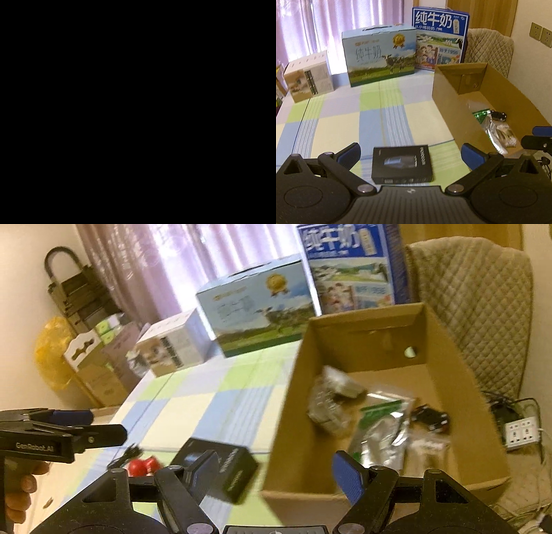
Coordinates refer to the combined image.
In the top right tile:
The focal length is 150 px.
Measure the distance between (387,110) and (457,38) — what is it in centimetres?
39.2

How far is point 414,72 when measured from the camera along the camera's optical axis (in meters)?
0.655

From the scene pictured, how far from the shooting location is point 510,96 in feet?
1.396

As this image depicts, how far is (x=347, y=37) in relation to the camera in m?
0.438

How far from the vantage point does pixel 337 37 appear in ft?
3.991

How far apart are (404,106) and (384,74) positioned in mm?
177

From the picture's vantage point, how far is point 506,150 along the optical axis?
355 mm

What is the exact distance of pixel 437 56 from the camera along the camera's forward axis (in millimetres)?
627

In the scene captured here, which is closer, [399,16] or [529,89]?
[529,89]

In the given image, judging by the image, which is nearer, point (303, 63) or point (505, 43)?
point (303, 63)

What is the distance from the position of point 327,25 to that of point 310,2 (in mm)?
299

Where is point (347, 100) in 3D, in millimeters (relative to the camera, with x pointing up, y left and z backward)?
(41, 240, -516)

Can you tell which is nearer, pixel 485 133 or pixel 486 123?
pixel 485 133

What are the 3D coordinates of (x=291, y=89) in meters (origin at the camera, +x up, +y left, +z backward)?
(0.079, 0.461, -0.445)

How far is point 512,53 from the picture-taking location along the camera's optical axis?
2.633 feet

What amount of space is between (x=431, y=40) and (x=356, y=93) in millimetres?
369

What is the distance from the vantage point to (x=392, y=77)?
2.047 ft
